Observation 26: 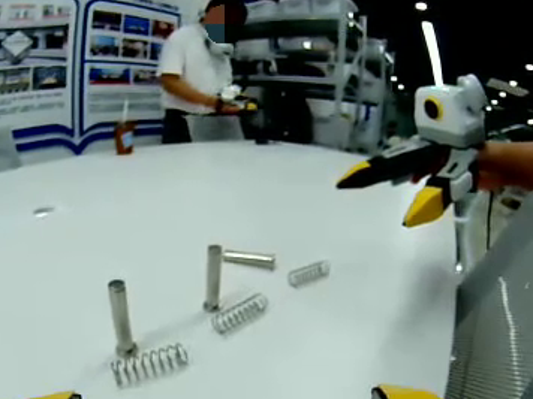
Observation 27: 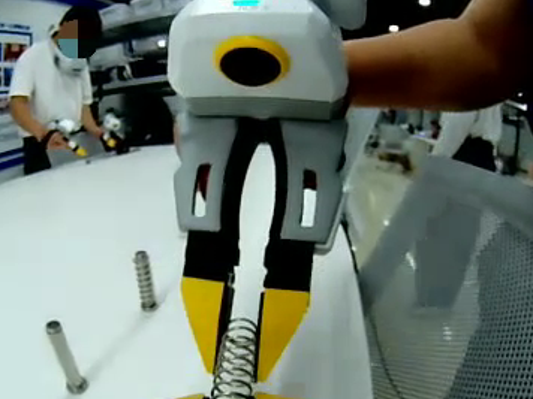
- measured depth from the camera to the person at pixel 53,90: 113.8 cm.
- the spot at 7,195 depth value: 72.3 cm.
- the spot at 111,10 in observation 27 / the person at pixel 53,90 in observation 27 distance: 156.3 cm.
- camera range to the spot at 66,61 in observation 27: 115.3 cm.
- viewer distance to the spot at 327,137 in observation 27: 14.8 cm.
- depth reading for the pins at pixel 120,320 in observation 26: 17.7 cm.
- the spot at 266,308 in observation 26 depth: 26.8 cm.
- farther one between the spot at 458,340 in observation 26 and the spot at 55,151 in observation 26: The spot at 55,151 in observation 26.
